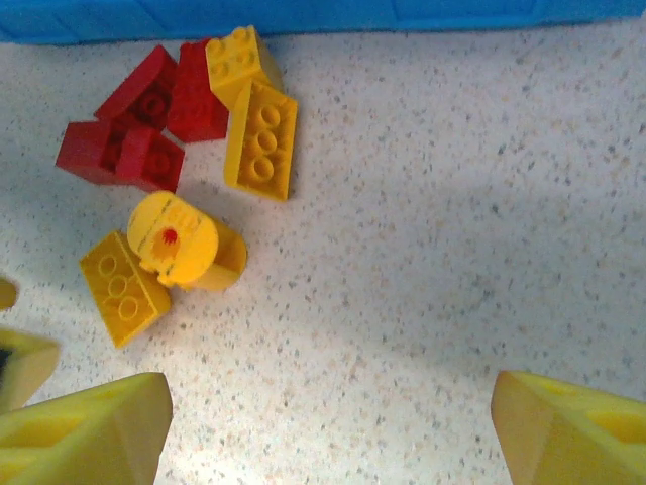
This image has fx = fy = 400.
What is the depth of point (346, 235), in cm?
21.3
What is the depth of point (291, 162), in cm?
23.5
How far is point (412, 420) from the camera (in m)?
0.18
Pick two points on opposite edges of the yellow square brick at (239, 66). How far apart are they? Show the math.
Actual size ~ 4.0 cm
Opposite edges: (209, 79), (271, 54)
Size in the image = sqrt((271 - 209)**2 + (79 - 54)**2) = 67 px
